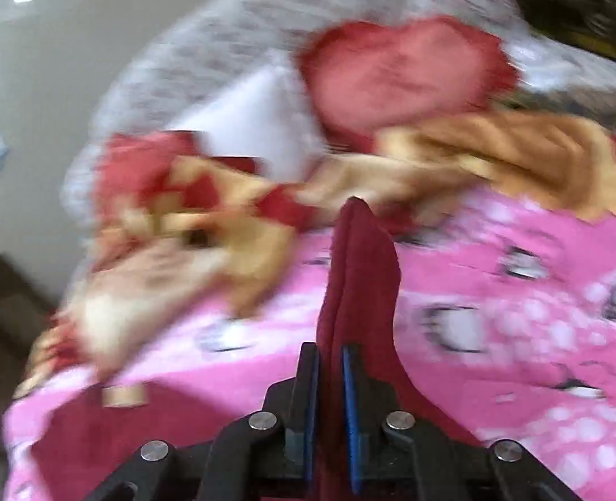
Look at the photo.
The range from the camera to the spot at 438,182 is 0.303 m.
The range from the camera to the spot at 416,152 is 0.325 m.
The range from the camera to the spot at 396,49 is 0.591 m.
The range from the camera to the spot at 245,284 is 0.300 m.
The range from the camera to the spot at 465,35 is 0.538 m.
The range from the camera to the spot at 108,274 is 0.390 m.
